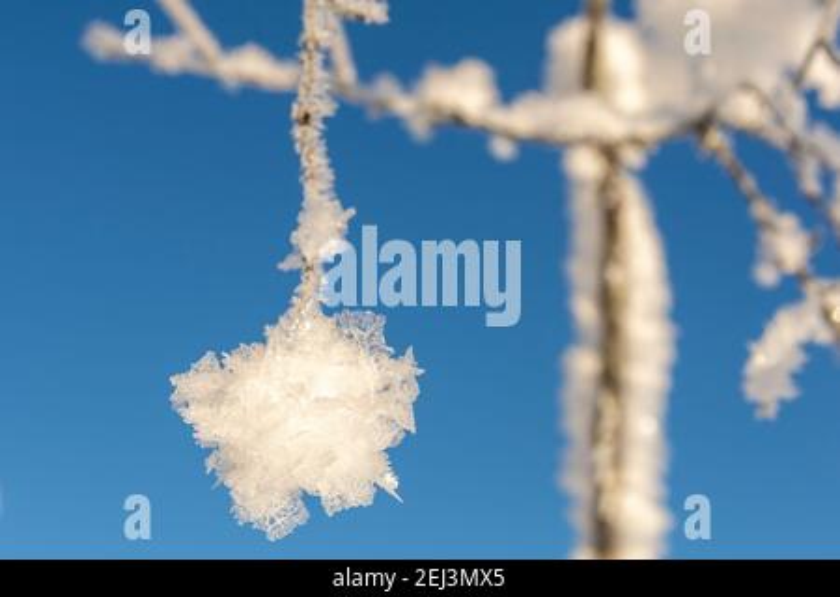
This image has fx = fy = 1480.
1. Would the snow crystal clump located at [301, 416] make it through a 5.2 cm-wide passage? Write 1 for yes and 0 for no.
1
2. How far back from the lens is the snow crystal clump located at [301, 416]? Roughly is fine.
Approximately 0.19 m
